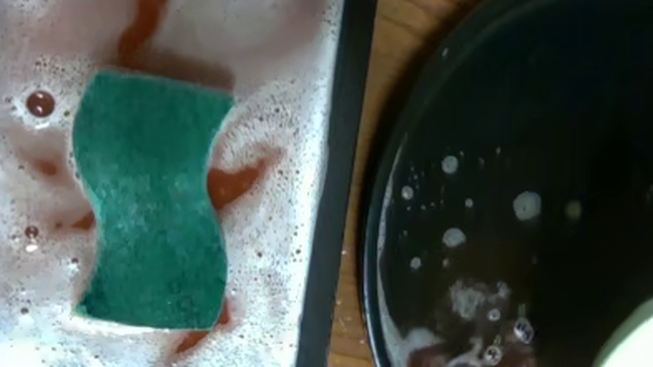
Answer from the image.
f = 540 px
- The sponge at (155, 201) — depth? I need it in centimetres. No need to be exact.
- about 24 cm
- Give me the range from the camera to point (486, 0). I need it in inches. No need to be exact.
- about 12 in
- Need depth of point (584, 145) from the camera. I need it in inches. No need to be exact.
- about 14 in
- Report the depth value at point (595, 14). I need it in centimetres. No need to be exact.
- about 34 cm
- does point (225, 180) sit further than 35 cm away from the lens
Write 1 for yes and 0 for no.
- 0
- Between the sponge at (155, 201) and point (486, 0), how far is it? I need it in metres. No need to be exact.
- about 0.21 m
